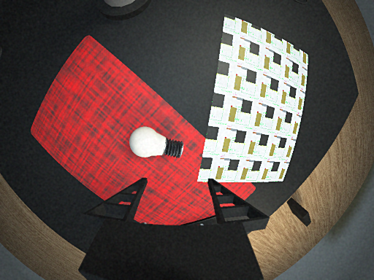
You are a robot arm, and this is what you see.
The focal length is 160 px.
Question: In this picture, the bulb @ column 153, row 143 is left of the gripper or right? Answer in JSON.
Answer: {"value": "left"}

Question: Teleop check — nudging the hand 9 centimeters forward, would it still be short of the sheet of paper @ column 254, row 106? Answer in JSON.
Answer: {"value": true}

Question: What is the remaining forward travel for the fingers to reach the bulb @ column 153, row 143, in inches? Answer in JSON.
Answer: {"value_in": 2.1}

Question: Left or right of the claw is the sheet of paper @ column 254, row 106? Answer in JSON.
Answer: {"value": "right"}

